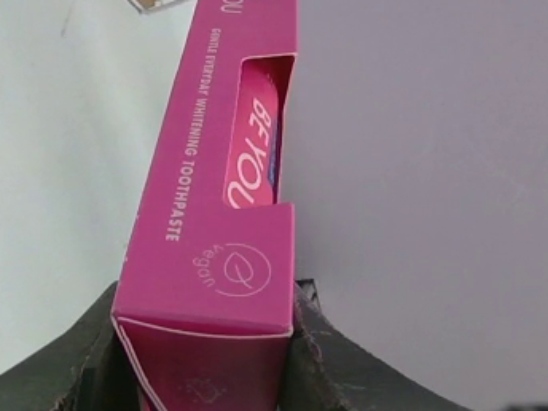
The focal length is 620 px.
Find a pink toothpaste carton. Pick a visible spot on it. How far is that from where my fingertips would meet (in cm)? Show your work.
Where the fingertips would meet: pixel (203, 294), depth ≈ 14.9 cm
Pink toothpaste carton: pixel (203, 303), depth ≈ 11.0 cm
Forward = object depth − fingertip depth = 11.0 − 14.9 = -3.9 cm
Right of the fingertips ≈ 0.0 cm
Down from the fingertips ≈ -0.3 cm
Total distance = √(forward² + right² + down²) = √((-3.9)² + 0.0² + (-0.3)²) = 3.9 cm
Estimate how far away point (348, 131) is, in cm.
66.6
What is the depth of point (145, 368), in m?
0.12
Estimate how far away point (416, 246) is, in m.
0.69
